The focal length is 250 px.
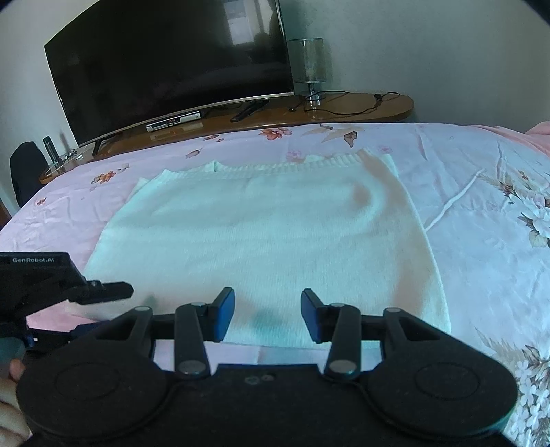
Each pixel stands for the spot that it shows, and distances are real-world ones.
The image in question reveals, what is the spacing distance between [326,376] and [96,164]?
75.5cm

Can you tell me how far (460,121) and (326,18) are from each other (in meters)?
0.82

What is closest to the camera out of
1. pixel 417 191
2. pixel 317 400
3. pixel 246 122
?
pixel 317 400

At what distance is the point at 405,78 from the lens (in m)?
0.89

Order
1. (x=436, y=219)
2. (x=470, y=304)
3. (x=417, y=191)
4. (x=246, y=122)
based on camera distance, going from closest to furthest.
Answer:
(x=470, y=304) → (x=436, y=219) → (x=417, y=191) → (x=246, y=122)

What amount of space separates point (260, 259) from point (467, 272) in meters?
0.20

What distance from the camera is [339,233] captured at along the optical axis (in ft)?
0.80

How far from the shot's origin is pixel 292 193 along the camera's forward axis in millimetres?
312

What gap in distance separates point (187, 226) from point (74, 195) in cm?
40.0

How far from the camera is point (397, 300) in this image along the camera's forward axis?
179mm

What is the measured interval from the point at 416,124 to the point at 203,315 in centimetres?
57.1

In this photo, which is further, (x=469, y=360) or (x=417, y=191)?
(x=417, y=191)

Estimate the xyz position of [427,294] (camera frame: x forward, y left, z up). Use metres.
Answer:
(0.175, -0.129, -0.050)

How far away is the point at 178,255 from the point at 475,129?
66.3 cm

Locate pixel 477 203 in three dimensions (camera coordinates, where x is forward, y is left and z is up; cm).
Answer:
(25.2, -27.5, 3.9)

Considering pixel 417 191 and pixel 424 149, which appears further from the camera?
pixel 424 149

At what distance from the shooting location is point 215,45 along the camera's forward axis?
0.75 m

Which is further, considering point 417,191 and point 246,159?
point 246,159

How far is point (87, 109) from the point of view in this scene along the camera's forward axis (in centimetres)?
94.7

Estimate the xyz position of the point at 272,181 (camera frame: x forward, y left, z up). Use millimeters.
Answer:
(339, -6, 69)

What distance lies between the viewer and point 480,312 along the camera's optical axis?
0.15 m

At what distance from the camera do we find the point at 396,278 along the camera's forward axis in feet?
0.64

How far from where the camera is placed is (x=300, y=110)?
853 millimetres
